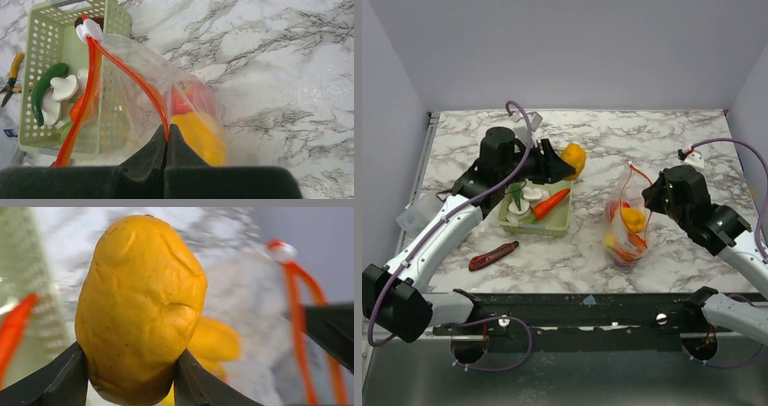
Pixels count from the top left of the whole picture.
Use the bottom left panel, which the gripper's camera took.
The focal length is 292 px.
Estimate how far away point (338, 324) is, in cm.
28.9
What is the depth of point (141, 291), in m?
0.11
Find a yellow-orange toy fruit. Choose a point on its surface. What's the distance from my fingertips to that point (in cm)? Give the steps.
Where the fingertips would meet: pixel (129, 352), depth ≈ 14.9 cm
Yellow-orange toy fruit: pixel (140, 309), depth ≈ 11.0 cm
Ahead = object depth - fingertip depth = 11.0 - 14.9 = -3.9 cm
Right of the fingertips ≈ 0.6 cm
Down from the fingertips ≈ -2.1 cm
Distance = sqrt(ahead^2 + right^2 + down^2) = sqrt((-3.9)^2 + 0.6^2 + (-2.1)^2) = 4.5 cm
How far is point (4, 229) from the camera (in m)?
0.36
